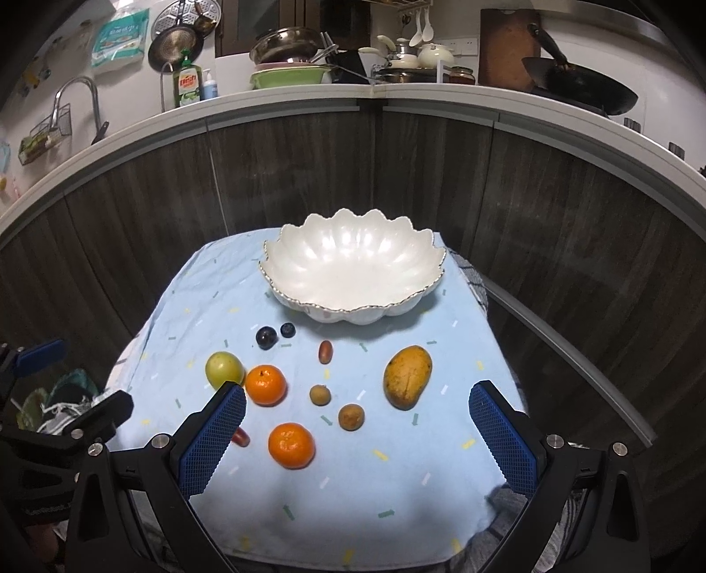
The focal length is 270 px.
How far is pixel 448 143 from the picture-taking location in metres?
0.47

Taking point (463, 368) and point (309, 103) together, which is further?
point (309, 103)

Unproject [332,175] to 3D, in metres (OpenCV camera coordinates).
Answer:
(-0.066, -0.351, 0.689)

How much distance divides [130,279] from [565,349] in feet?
3.30

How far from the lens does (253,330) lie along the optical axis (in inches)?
14.56

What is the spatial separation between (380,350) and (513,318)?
1.113 ft

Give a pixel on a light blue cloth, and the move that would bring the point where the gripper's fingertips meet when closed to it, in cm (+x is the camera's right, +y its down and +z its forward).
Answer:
[353, 494], offset (-0.4, 14.1, 7.9)

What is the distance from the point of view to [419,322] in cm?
37.9

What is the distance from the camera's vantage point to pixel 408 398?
0.884 feet

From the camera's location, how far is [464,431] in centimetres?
25.2

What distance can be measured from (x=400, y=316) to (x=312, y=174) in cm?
48.2

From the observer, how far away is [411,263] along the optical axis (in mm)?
457

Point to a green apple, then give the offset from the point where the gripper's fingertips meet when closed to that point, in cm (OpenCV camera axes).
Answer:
[224,369], offset (-15.1, 3.9, 14.7)

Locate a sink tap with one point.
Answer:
[95, 105]

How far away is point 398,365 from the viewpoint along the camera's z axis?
28.9 cm

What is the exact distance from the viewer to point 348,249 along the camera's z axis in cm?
50.8

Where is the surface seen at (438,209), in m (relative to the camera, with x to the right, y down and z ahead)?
(0.189, -0.217, 0.585)

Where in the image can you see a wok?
(583, 88)

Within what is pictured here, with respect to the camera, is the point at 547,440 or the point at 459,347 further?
the point at 459,347

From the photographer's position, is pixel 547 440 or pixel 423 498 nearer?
pixel 547 440

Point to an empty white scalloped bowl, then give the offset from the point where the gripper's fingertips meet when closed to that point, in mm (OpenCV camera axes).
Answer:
(353,269), offset (-7, -95, 344)

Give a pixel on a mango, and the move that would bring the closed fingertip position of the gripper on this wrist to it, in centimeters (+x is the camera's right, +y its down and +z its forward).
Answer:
(407, 382), offset (5.2, 4.7, 14.6)

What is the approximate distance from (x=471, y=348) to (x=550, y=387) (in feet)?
1.01
